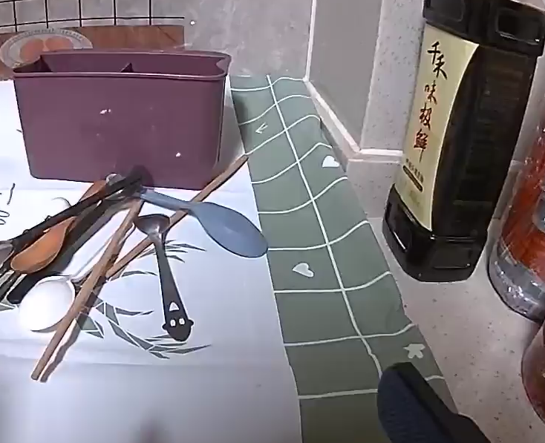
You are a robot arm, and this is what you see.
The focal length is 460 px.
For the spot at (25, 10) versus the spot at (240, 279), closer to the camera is the spot at (240, 279).
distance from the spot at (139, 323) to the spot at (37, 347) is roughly 6 centimetres
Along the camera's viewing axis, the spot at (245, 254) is 33 centimetres out.
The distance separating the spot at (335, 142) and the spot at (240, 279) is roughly 16 centimetres.
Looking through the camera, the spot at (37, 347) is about 23 centimetres away.
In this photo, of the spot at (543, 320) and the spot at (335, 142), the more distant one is the spot at (335, 142).
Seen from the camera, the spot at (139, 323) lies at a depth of 26 centimetres.
